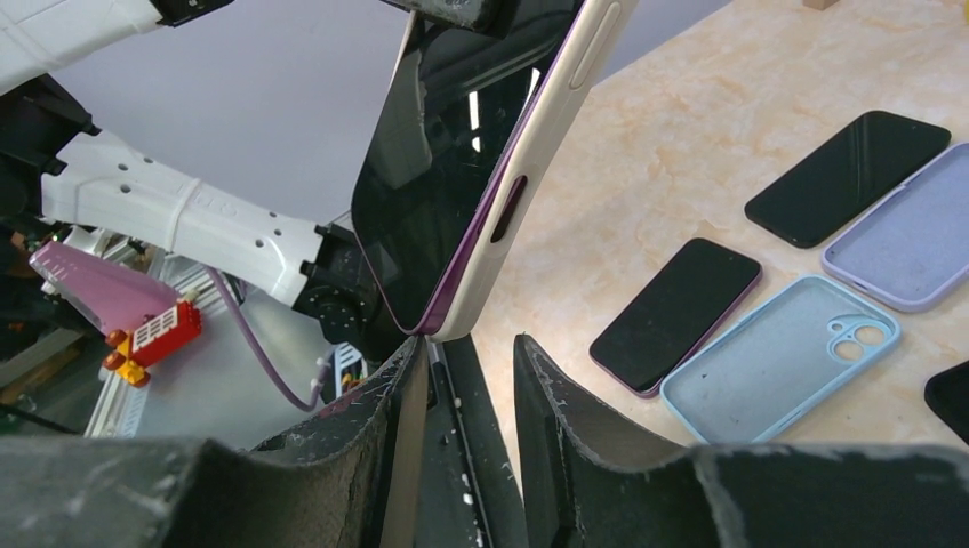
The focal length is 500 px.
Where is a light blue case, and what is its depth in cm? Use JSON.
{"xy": [778, 362], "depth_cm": 34.9}
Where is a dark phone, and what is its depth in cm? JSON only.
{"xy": [946, 387], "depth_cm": 29.6}
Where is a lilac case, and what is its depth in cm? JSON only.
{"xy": [896, 256], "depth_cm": 35.4}
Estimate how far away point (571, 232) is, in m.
0.53
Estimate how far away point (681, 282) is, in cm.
42.0
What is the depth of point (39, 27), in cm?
27.2
